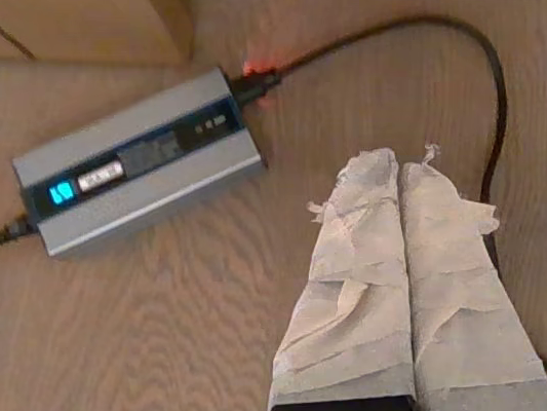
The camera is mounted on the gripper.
The box at pixel (138, 159) is how far from the camera? Use a full sentence. Answer: The range from the camera to the box at pixel (138, 159) is 65.6 cm.
Range to pixel (206, 162)? Tell me briefly. Answer: The distance between the lens and pixel (206, 162) is 65.1 cm.
How far does pixel (182, 305) lie from the point of view of this shot? Tell me briefly. Answer: The z-distance from the camera to pixel (182, 305) is 68.3 cm.
What distance is there between pixel (182, 305) and the box at pixel (138, 159)? Use a full sentence. Answer: In the real scene, pixel (182, 305) and the box at pixel (138, 159) are separated by 15.2 cm, point to point.
At what distance from the camera does pixel (390, 50) appear? Use a full sentence. Answer: From where the picture was taken, pixel (390, 50) is about 70.4 cm away.
How far off is pixel (142, 28) from whoever took this picture? Tell me briefly. Answer: From the lens, pixel (142, 28) is about 61.7 cm away.
How far is pixel (113, 234) from where the picture was taken? Use a full sentence. Answer: Judging by eye, pixel (113, 234) is 66.8 cm from the camera.
